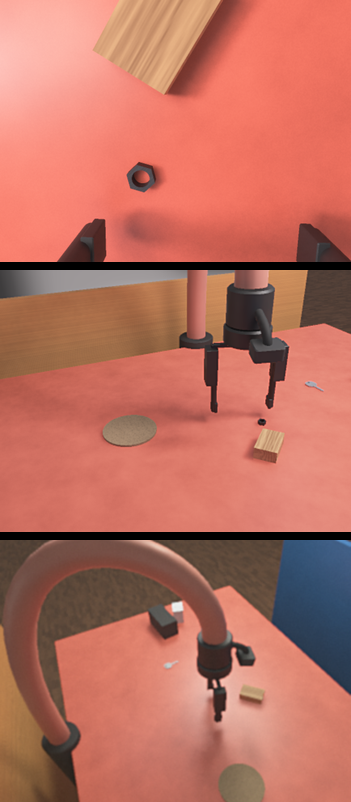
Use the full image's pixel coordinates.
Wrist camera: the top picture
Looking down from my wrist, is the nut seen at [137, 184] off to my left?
yes
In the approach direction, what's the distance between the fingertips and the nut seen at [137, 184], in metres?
0.015 m
